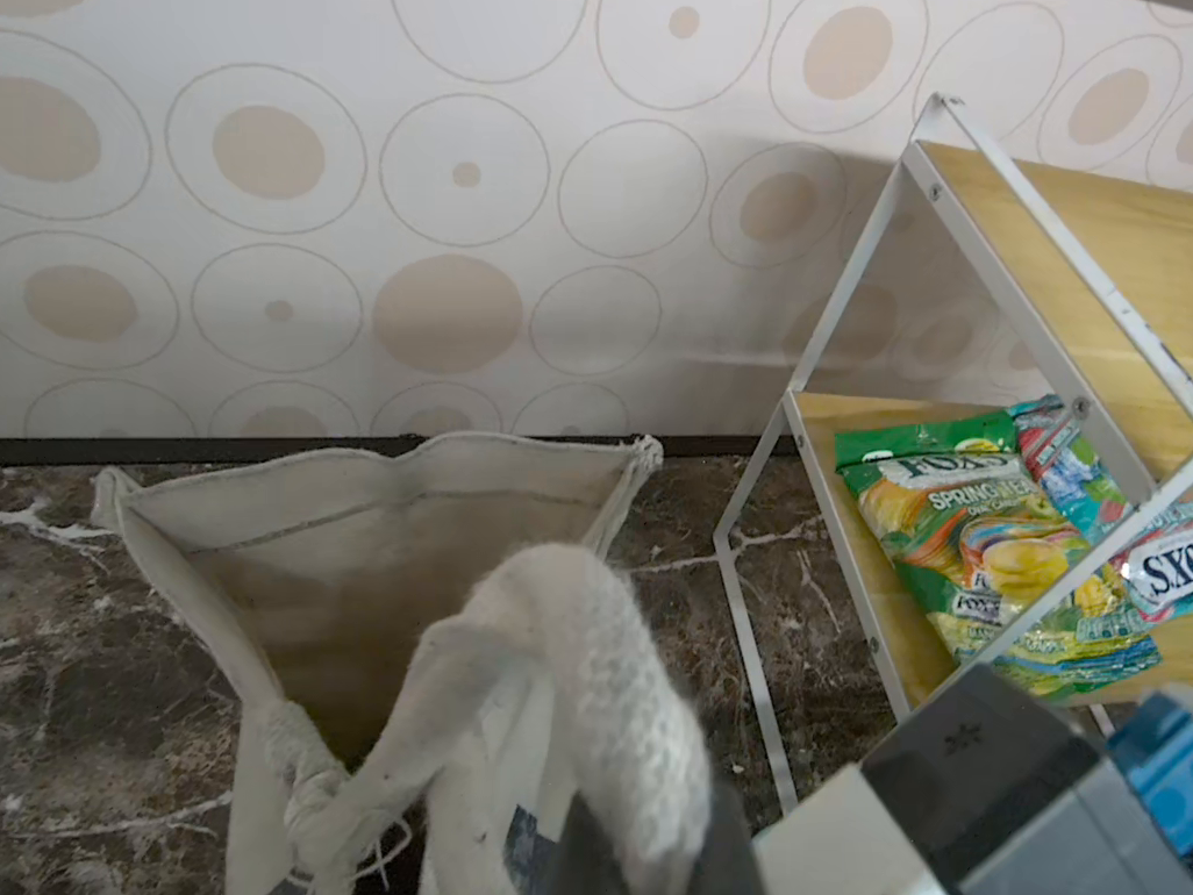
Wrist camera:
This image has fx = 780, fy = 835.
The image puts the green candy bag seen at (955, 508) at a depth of 42.8 cm.
